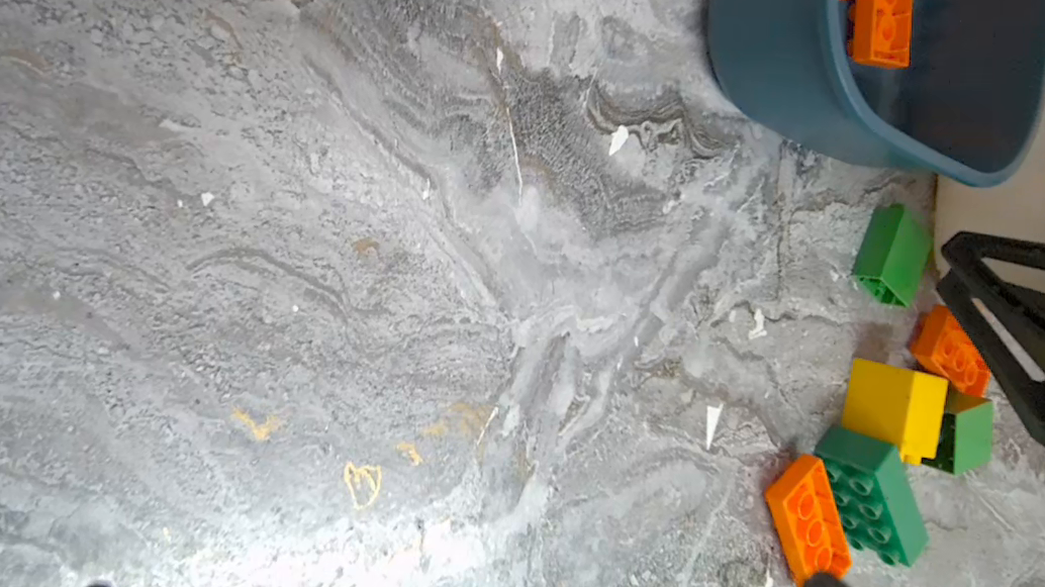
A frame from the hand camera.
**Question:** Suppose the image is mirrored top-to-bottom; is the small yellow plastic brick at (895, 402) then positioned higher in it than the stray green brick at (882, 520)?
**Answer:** no

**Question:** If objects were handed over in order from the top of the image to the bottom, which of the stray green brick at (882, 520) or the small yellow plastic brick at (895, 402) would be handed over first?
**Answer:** the small yellow plastic brick

